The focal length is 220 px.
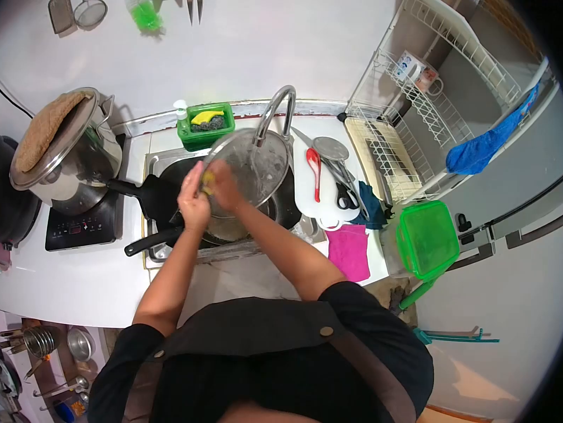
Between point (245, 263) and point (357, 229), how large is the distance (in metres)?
0.319

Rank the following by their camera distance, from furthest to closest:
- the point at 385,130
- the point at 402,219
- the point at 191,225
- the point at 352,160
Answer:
1. the point at 385,130
2. the point at 352,160
3. the point at 402,219
4. the point at 191,225

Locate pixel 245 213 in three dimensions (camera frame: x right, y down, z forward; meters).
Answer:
(-0.074, 0.003, 0.442)

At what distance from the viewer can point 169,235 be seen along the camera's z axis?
506 mm

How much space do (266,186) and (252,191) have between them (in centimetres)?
4.0

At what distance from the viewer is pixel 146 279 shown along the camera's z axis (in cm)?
41.3

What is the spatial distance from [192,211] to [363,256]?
1.450ft

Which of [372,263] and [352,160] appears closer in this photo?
[372,263]

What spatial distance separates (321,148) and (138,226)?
0.560 meters

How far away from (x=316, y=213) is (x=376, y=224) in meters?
0.191

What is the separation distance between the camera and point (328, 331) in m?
0.218

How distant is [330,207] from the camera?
0.580 meters

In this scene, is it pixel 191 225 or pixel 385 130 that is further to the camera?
pixel 385 130

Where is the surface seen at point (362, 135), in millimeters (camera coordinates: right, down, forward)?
(305, -278, 724)

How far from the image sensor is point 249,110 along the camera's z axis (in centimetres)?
62.4

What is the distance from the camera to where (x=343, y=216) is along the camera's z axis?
57.7 centimetres

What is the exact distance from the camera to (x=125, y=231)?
1.488ft

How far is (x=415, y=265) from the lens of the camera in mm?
420

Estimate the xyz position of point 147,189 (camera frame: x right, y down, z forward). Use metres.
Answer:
(-0.353, -0.061, 0.491)

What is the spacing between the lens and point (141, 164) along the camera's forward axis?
531 millimetres

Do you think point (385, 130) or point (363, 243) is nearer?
point (363, 243)

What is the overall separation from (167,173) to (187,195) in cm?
22.6

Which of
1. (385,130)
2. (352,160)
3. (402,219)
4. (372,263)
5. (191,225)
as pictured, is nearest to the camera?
(191,225)
